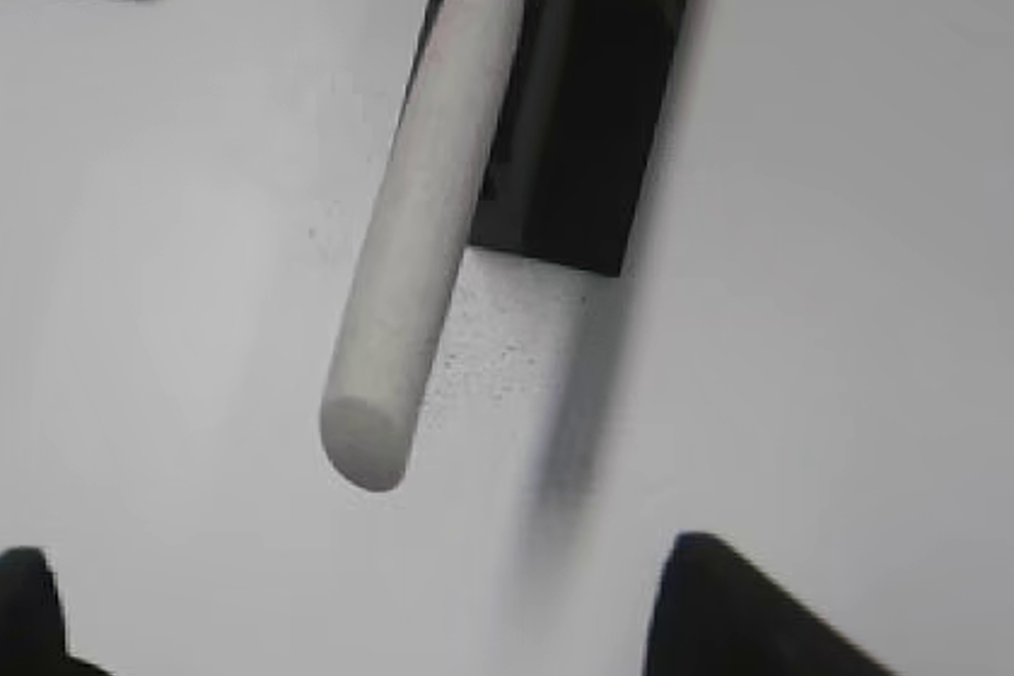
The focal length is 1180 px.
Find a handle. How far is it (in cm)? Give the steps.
Pixel: (406, 269)
Edges: (391, 155), (482, 180)
Size in the image = sqrt((482 - 391)^2 + (180 - 155)^2) = 94 px
True size: about 1.9 cm
Depth = focal length * true size / size in the image = 1180 * 1.9 / 94 = 23.9 cm
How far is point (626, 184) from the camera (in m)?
0.362
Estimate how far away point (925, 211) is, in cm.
35.0
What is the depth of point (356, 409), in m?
0.224
